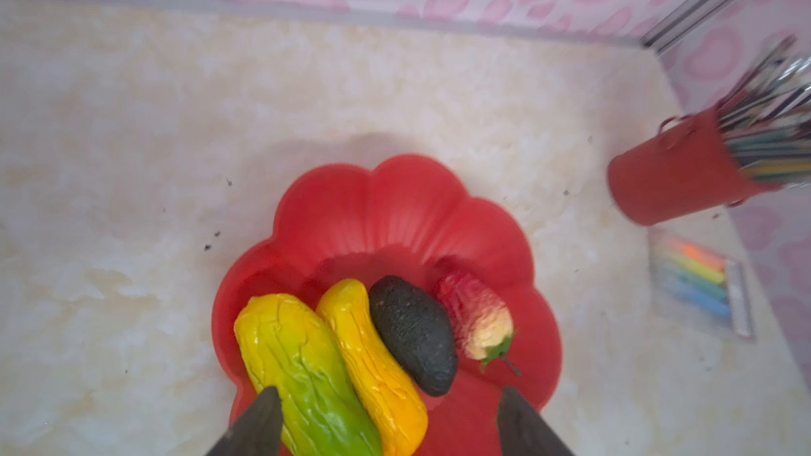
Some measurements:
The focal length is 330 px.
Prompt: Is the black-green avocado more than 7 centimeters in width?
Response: Nope.

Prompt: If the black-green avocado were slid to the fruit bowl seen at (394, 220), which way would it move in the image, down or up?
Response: Up.

